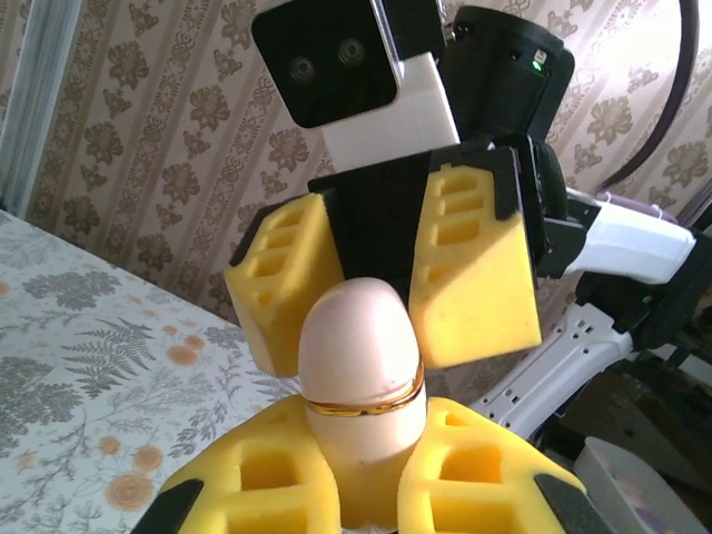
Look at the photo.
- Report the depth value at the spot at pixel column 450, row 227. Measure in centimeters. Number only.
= 10.8
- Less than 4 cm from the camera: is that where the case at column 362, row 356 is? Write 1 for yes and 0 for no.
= 0
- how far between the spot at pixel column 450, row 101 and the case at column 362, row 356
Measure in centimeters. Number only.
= 17.6
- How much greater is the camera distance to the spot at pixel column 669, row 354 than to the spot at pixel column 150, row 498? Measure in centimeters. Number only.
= 32.4
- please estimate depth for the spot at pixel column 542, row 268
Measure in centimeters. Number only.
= 26.8
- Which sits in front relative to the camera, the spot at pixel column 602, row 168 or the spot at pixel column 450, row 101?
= spot at pixel column 450, row 101
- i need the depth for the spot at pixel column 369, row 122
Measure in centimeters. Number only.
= 15.9
